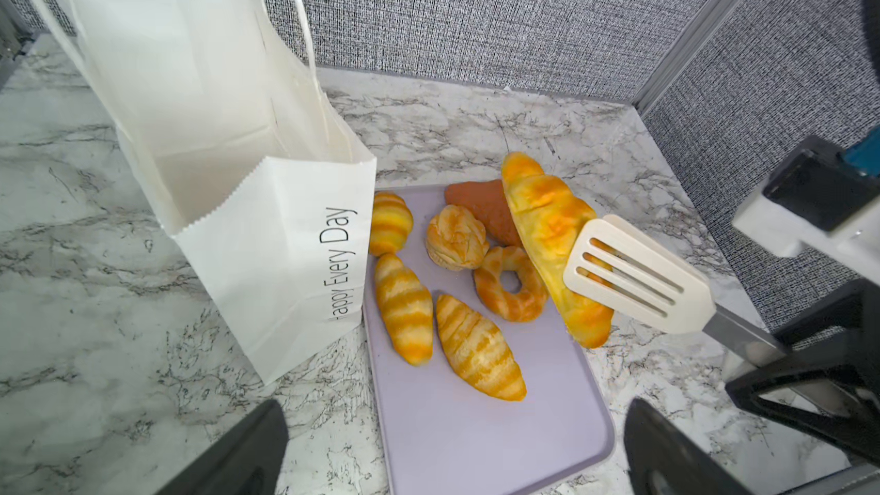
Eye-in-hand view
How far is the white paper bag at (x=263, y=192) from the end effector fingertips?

About 6.0 in from the white paper bag at (x=263, y=192).

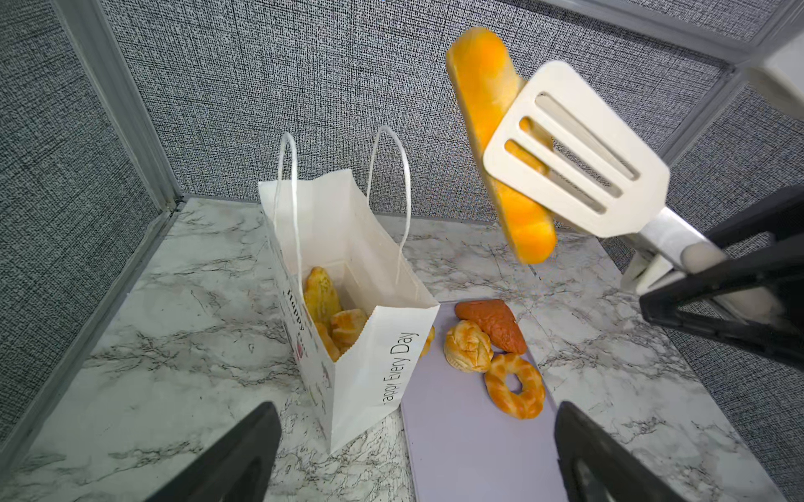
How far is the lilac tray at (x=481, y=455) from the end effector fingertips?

About 16.1 in from the lilac tray at (x=481, y=455).

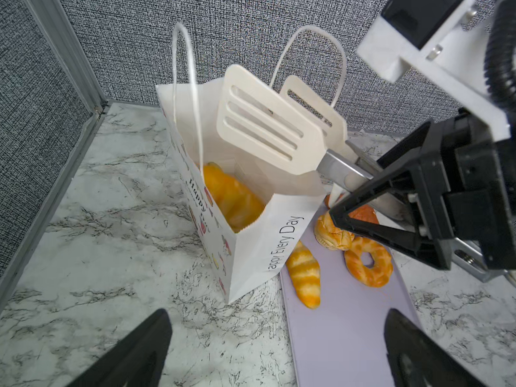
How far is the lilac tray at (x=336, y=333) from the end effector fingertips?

About 14.9 in from the lilac tray at (x=336, y=333).

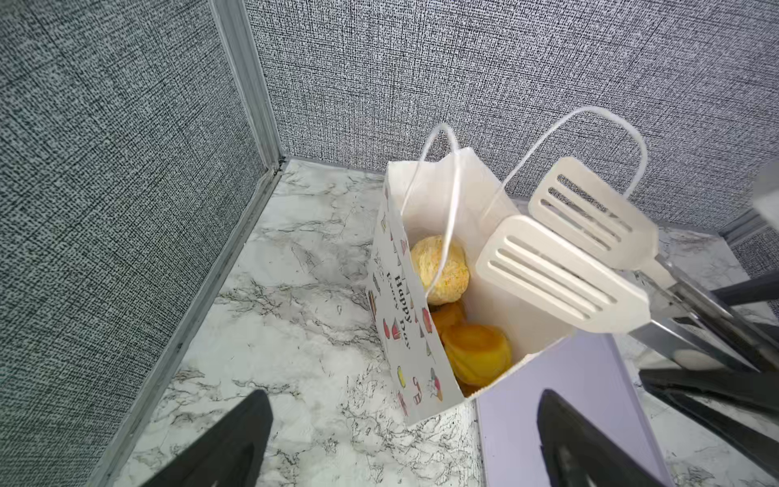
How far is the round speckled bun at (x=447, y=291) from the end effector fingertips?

About 9.2 in from the round speckled bun at (x=447, y=291).

